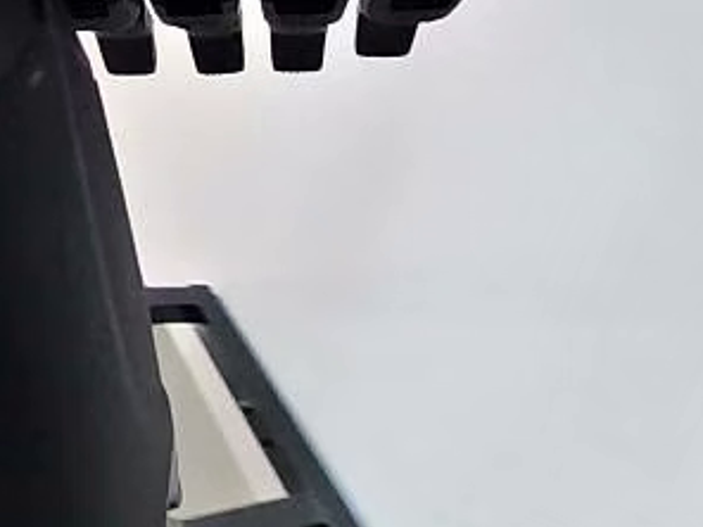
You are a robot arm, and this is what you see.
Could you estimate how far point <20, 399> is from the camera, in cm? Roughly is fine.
about 6 centimeters
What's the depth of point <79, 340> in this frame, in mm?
about 62 millimeters
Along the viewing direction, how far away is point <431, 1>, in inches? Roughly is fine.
about 5 inches
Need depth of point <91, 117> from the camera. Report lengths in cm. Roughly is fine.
about 6 centimeters
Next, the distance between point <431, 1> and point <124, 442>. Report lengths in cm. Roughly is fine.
about 9 centimeters
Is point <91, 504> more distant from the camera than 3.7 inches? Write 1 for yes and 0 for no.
0
